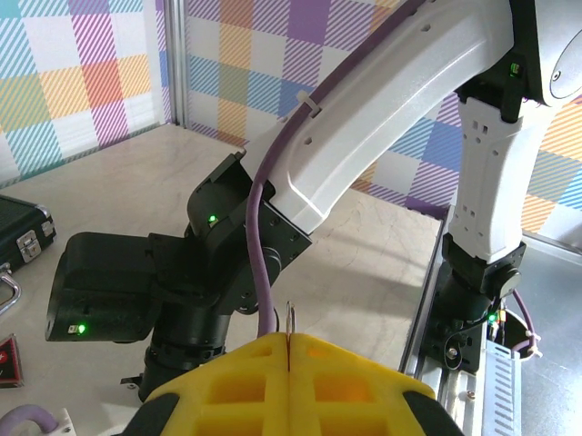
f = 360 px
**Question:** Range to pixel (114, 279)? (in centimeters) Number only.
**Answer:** 21.7

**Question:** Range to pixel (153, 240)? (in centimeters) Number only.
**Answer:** 25.2

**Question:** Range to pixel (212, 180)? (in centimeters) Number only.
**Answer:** 26.3

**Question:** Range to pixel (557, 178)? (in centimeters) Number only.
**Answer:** 65.4

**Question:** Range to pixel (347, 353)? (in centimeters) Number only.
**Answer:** 7.9

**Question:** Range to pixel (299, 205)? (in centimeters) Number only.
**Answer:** 23.0

